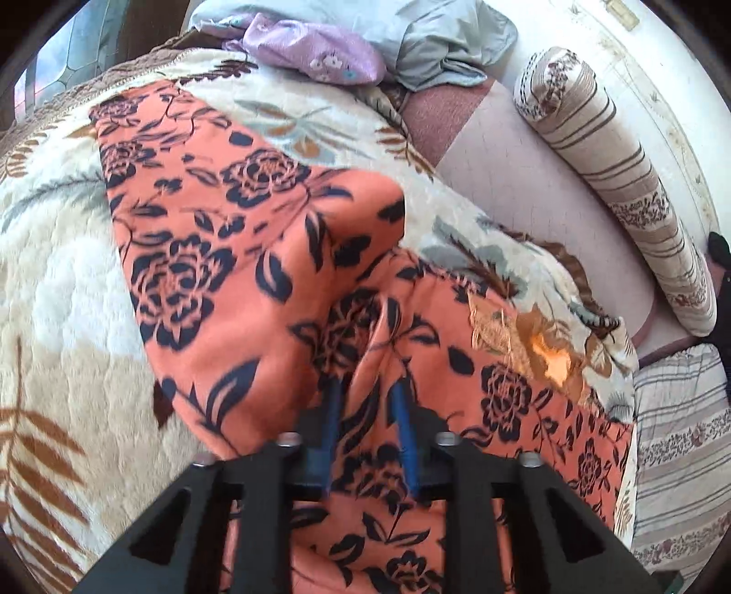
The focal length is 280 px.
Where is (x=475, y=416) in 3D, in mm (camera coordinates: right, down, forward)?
(79, 72, 179)

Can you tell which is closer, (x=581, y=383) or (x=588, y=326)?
(x=581, y=383)

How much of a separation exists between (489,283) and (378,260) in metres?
0.162

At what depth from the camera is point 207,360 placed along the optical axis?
104mm

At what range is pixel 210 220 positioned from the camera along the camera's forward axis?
0.512 feet

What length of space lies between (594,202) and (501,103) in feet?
0.778

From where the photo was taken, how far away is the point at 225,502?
61 millimetres

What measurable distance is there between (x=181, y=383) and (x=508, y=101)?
541 mm

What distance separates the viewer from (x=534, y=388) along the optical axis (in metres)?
0.223

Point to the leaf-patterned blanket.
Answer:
(59, 283)

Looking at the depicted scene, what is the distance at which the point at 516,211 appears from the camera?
39.5 centimetres

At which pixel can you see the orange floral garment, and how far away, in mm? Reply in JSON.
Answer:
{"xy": [256, 256], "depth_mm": 122}

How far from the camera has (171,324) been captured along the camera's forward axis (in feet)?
0.370

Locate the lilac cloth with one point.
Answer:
(315, 55)

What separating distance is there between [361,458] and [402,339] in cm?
7.3

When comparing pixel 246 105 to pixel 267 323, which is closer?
pixel 267 323

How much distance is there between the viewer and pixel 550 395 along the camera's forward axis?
228 millimetres

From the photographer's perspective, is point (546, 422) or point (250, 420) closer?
point (250, 420)

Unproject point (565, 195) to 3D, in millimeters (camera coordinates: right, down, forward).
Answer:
(342, -203, 355)

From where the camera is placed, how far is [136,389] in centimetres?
10.1
